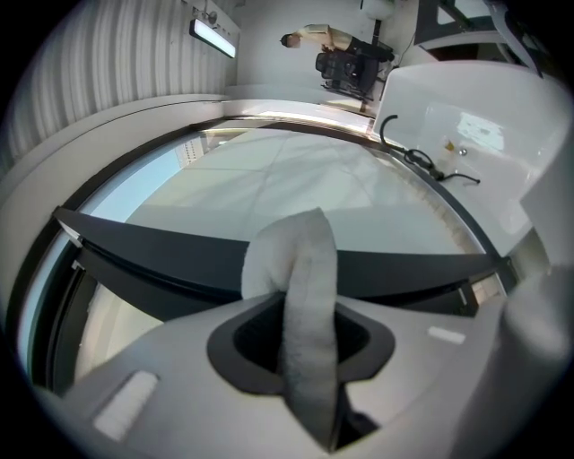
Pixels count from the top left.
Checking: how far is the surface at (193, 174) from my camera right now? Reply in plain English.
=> Close to 456 millimetres.
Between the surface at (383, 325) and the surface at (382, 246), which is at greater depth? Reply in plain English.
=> The surface at (382, 246) sits farther back.
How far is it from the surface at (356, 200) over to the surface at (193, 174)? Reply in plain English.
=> It comes to 628 millimetres.
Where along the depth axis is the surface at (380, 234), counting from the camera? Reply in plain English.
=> Maybe 329 millimetres.
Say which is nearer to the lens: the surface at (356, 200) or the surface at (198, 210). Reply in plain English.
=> The nearer one is the surface at (198, 210).
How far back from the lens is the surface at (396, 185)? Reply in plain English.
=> 609 millimetres from the camera.
